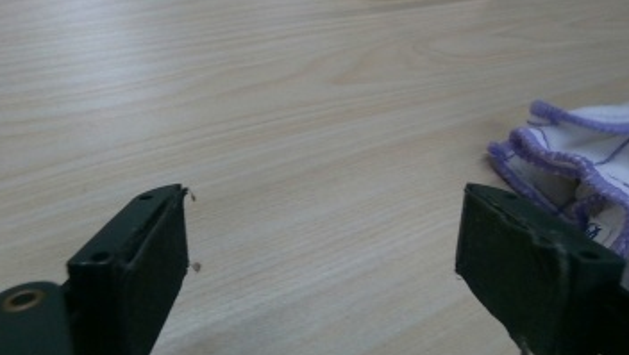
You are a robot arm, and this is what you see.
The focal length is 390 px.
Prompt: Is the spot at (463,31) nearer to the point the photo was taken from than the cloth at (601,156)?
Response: no

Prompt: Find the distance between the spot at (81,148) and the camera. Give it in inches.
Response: I'd say 6.4 inches.

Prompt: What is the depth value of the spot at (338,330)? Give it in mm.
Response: Estimated at 137 millimeters.

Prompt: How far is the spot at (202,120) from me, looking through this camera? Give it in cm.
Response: Roughly 18.8 centimeters.

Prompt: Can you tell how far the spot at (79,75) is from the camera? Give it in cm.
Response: Maybe 19.0 centimeters.

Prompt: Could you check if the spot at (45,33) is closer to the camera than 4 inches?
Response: no

